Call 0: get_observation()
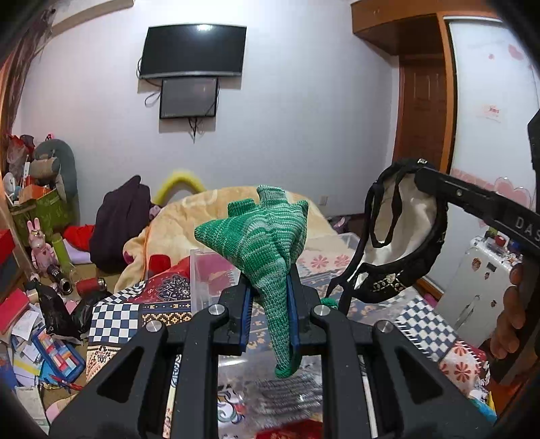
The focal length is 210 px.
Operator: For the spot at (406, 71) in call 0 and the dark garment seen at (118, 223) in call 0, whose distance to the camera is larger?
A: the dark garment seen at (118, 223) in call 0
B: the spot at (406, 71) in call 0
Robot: B
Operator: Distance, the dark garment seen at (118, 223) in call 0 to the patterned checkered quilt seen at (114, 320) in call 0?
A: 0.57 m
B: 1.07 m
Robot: A
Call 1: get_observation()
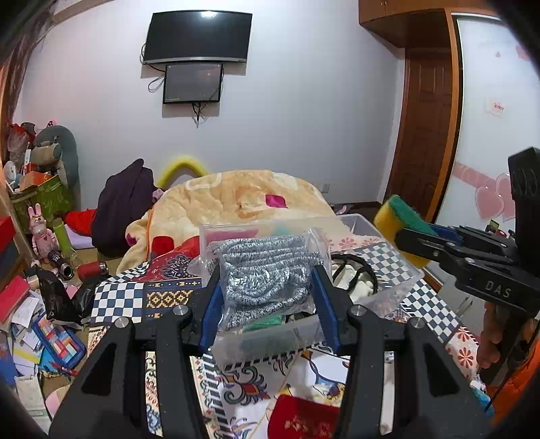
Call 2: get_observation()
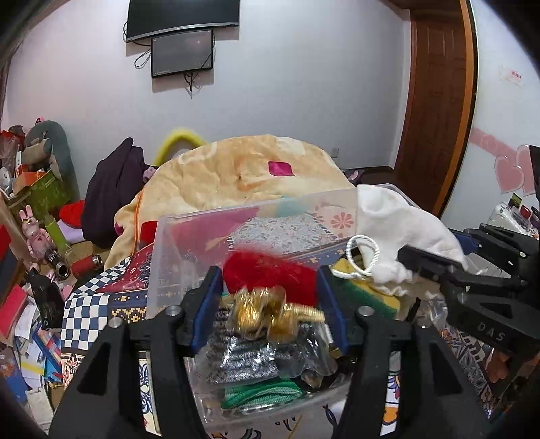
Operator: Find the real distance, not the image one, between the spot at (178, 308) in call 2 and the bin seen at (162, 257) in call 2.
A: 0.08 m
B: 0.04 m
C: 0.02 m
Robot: A
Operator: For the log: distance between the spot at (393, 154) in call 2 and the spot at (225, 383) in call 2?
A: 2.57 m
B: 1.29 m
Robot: A
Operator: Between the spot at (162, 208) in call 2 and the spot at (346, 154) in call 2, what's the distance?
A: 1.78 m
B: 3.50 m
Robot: A
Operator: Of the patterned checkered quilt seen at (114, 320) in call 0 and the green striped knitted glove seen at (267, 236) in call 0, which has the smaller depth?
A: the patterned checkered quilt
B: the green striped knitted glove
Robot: B
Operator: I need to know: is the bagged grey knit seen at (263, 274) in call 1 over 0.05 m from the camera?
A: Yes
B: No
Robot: A
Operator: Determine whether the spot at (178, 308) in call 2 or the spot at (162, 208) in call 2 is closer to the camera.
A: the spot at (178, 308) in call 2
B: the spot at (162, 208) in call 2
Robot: A
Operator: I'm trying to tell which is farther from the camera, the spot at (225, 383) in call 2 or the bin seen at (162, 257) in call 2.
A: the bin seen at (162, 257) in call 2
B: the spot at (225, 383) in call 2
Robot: A
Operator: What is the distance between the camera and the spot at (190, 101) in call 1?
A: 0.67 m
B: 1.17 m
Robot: B
